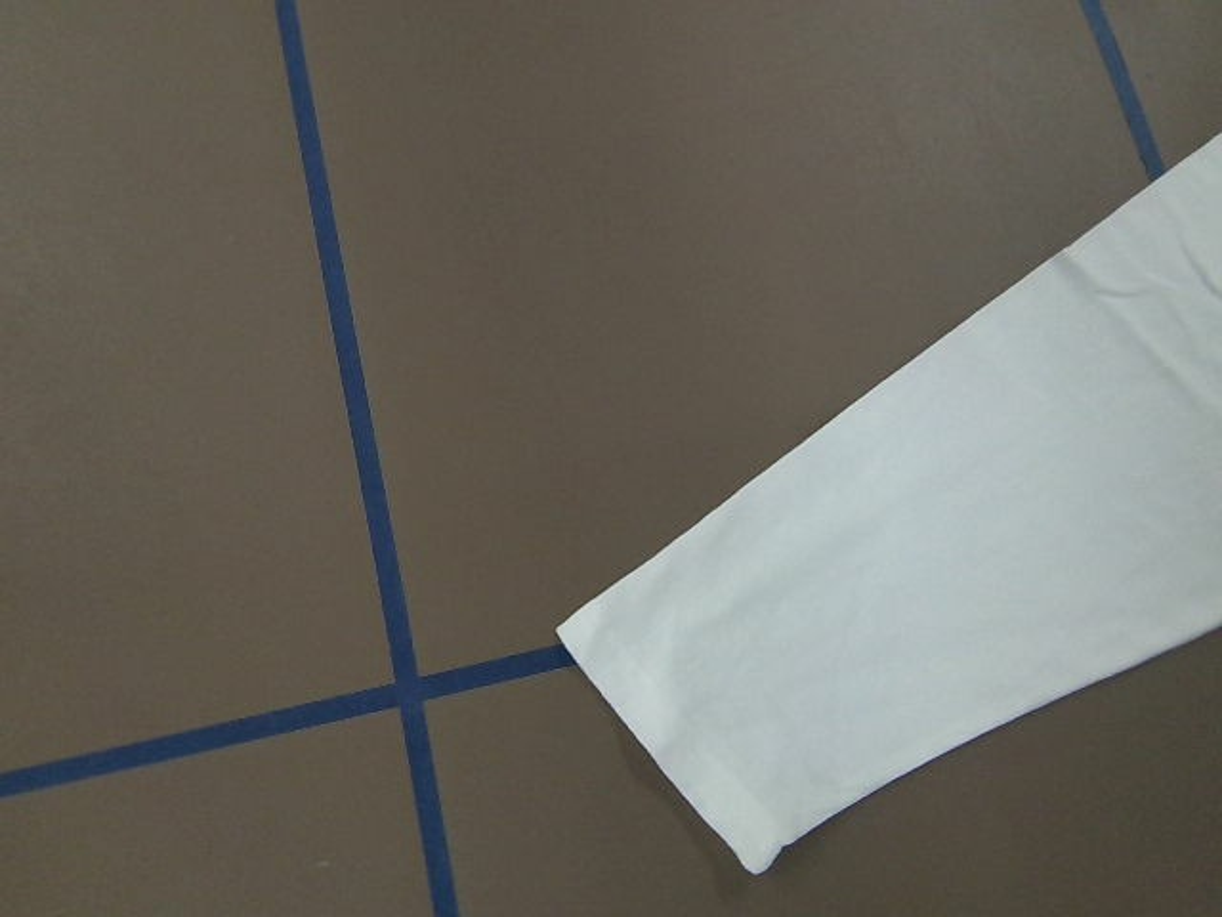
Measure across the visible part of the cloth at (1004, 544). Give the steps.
Real span ≈ 15.9 cm
Opposite edges: (884, 380), (1100, 676)
Apparent span = sqrt((1100 - 884)^2 + (676 - 380)^2) = 366 px
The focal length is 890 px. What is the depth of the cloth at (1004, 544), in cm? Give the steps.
Distance from the camera = focal length * real span / apparent span = 890 * 15.9 / 366 = 38.7 cm
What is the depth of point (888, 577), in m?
0.391
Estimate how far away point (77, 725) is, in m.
0.368
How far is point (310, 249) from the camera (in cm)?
41.2
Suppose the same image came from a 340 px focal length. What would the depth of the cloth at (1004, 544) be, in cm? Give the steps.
Distance from the camera = focal length * real span / apparent span = 340 * 15.9 / 366 = 14.8 cm
